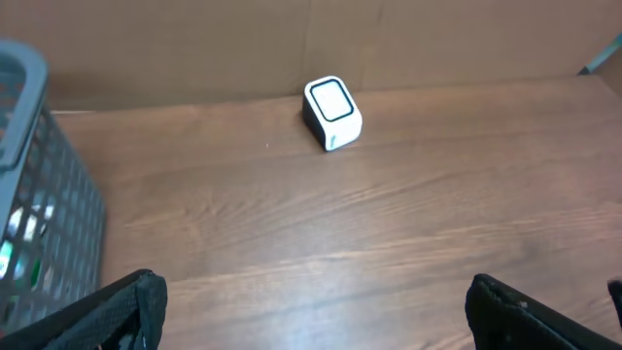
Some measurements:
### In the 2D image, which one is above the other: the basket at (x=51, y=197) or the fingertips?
the basket at (x=51, y=197)

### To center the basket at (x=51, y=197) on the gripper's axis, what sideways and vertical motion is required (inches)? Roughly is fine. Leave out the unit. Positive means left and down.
11, 4

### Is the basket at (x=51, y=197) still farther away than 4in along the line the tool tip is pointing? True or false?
true

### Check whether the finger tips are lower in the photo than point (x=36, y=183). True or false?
true

